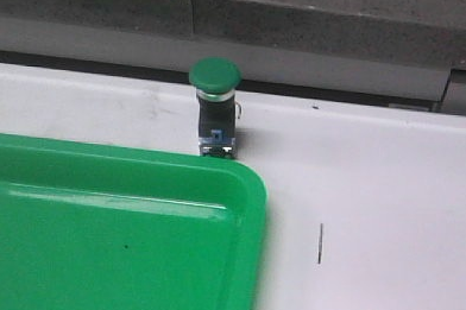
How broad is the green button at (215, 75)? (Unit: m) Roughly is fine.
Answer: Looks like 0.04 meters.
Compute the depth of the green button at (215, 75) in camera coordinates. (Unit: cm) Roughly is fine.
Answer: 44 centimeters or so.
